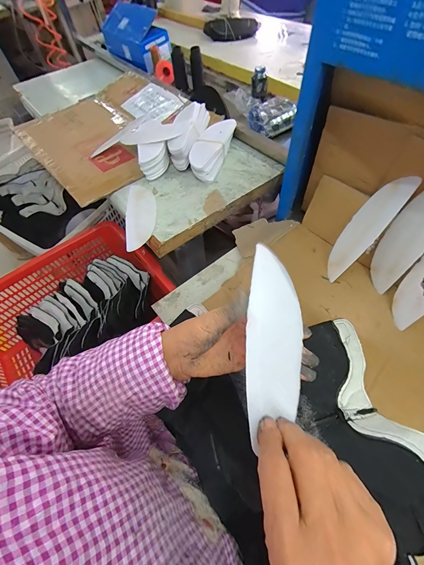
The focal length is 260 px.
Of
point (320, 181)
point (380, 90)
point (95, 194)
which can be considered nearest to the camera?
point (380, 90)

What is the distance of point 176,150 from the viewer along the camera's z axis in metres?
0.671

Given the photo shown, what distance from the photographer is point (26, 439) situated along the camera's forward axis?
9.31 inches

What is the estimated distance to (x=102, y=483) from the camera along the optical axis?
22.6 centimetres

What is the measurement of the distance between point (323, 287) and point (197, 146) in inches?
18.68

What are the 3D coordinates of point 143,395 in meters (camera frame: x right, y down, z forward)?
(-0.075, 0.123, 0.288)

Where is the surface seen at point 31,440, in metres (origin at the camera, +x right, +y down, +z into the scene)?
(-0.165, 0.143, 0.240)

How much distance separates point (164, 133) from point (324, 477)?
78.6 cm

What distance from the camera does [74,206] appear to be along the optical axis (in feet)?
3.229

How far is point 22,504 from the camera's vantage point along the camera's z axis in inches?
6.94

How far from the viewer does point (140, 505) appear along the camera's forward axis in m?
0.241

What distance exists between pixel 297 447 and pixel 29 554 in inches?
6.90

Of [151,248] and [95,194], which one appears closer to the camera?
[151,248]

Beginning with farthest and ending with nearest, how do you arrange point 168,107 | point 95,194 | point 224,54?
point 224,54 → point 168,107 → point 95,194

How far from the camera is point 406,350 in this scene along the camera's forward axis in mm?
460

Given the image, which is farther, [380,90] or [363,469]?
[380,90]

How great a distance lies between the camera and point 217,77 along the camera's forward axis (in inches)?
40.99

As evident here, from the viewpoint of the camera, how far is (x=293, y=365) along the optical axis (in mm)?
269

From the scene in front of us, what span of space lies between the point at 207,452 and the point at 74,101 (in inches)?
49.83

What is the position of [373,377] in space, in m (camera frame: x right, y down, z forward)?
(0.268, 0.158, 0.437)

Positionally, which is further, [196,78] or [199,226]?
[196,78]

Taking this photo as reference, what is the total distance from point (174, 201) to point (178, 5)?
124.3cm

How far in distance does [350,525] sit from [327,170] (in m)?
0.556
